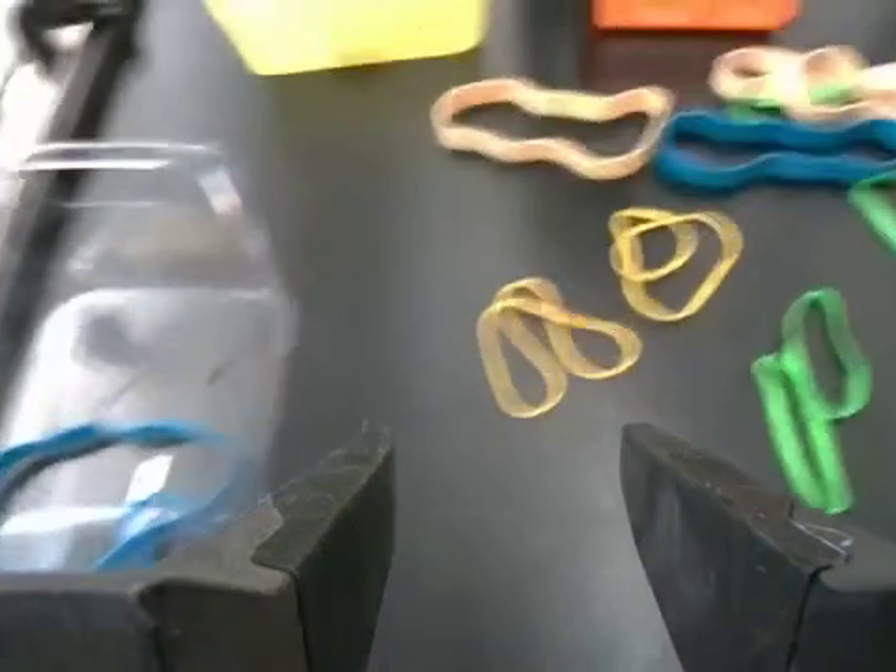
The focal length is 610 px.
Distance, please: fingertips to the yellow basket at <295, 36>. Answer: The fingertips are 399 millimetres from the yellow basket at <295, 36>.
